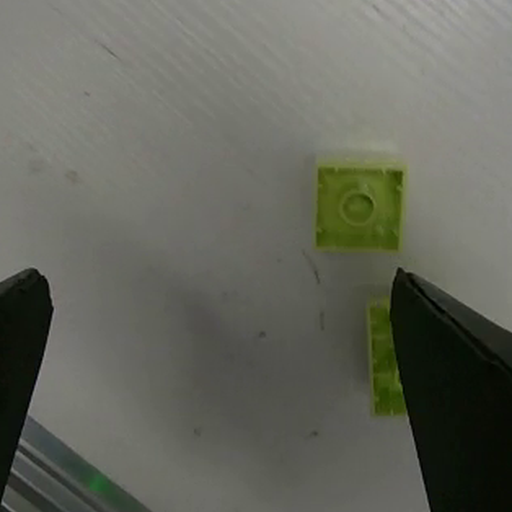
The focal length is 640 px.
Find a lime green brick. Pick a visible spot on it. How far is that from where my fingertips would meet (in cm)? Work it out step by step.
Where the fingertips would meet: at (219, 284), depth ~ 14.9 cm
Lime green brick: at (361, 199), depth ~ 22.3 cm
Forward = object depth - fingertip depth = 22.3 - 14.9 = 7.4 cm
Right of the fingertips ~ 4.6 cm
Down from the fingertips ~ -2.1 cm
Total distance = sqrt(forward**2 + right**2 + down**2) = sqrt(7.4**2 + 4.6**2 + (-2.1)**2) = 9.0 cm
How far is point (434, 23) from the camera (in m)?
0.224
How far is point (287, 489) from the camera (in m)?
0.284
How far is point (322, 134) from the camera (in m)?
0.239
